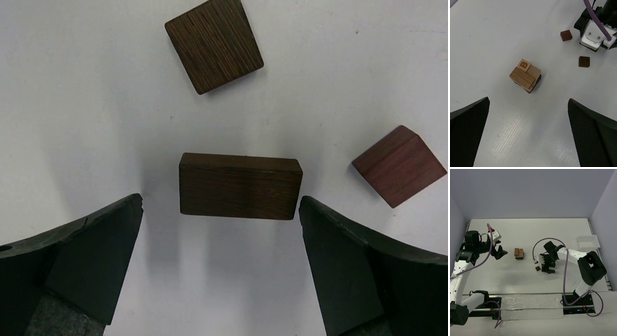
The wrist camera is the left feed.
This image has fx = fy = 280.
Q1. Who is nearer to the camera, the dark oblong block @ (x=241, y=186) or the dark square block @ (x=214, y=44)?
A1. Pretty sure it's the dark square block.

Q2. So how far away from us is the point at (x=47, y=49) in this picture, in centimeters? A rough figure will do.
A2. The depth is 12 centimeters.

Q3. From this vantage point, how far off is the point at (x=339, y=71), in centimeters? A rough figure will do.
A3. Close to 12 centimeters.

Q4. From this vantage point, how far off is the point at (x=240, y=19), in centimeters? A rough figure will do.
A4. That's 10 centimeters.

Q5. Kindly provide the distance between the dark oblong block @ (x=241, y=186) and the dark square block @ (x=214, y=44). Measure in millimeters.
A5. It comes to 65 millimeters.

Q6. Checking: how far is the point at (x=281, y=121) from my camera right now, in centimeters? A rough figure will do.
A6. I'd say 13 centimeters.

